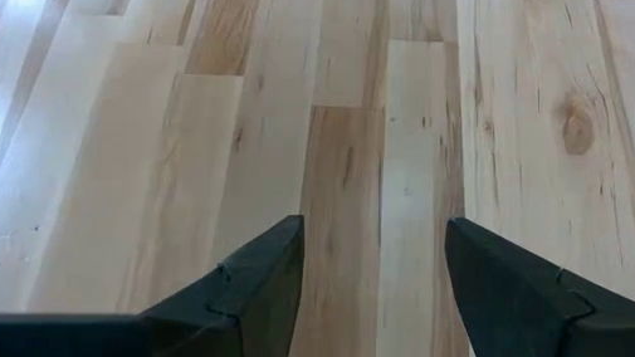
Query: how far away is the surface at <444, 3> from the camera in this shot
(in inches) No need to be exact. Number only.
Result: 10
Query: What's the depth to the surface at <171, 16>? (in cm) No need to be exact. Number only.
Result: 28
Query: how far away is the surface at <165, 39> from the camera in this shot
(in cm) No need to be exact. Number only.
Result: 27
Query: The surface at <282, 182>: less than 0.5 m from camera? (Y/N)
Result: Y
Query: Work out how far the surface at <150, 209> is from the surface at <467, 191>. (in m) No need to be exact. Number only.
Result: 0.17
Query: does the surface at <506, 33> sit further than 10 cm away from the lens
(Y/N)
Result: Y
